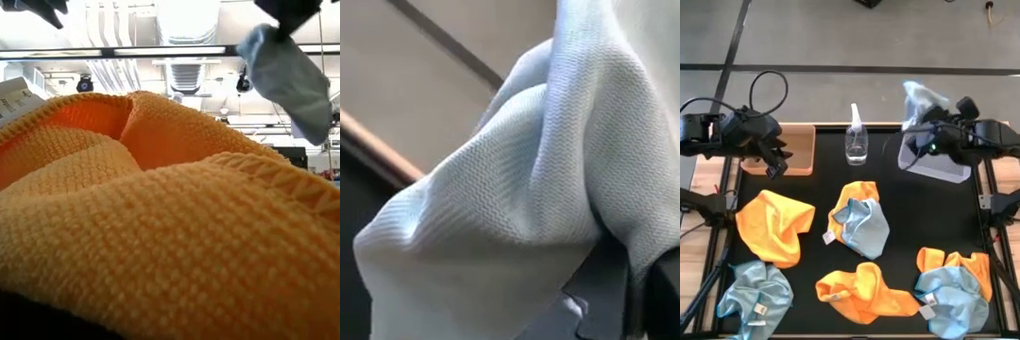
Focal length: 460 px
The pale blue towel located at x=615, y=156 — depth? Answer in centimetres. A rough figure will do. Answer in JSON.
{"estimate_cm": 10}

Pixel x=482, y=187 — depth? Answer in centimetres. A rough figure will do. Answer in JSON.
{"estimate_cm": 11}

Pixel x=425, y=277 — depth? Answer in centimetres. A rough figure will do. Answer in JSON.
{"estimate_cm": 12}

